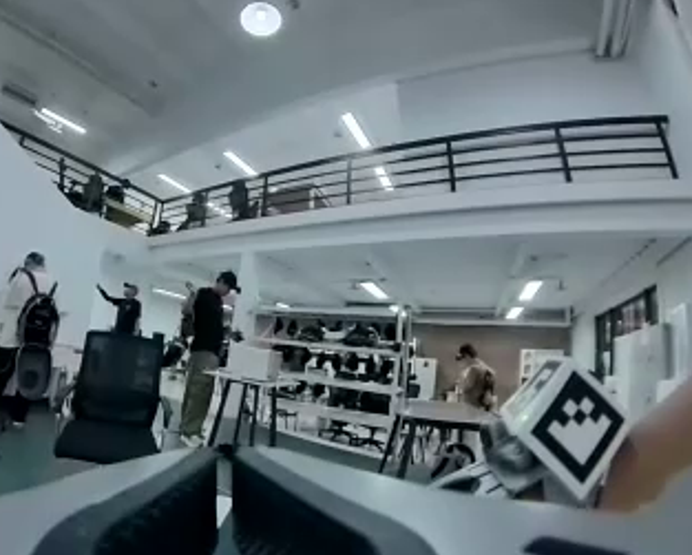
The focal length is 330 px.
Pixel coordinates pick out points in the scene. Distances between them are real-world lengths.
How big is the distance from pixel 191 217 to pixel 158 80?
2949mm

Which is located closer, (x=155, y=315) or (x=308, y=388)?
(x=308, y=388)

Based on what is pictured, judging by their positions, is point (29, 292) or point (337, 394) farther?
point (337, 394)

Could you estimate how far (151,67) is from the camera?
4.939 meters

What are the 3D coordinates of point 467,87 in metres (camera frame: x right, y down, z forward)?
(1.773, -2.505, 4.381)

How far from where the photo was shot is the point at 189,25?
4286 millimetres

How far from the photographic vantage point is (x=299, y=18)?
447.5 centimetres

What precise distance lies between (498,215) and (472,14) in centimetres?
304.7

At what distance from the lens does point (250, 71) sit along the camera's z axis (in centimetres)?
524.1

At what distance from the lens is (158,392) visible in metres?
1.627

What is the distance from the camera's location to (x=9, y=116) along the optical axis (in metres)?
4.775

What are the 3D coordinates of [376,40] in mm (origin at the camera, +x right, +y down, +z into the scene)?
(674, -3469, 4576)

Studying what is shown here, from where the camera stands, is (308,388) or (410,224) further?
(308,388)

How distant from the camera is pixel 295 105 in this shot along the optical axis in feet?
16.730

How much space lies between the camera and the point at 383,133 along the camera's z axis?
682.2 centimetres

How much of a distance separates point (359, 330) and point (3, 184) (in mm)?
4362

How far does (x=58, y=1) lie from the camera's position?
122.27 inches

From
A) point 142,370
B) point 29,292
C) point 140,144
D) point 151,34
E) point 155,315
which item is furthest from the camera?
point 155,315

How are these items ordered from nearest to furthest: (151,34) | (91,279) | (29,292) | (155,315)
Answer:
(29,292) < (91,279) < (151,34) < (155,315)

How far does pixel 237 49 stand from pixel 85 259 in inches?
173.69

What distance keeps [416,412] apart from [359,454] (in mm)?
2232

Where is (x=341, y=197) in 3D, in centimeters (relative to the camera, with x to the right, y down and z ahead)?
(-3.7, -117.4, 500.3)

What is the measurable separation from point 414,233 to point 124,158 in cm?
692.5
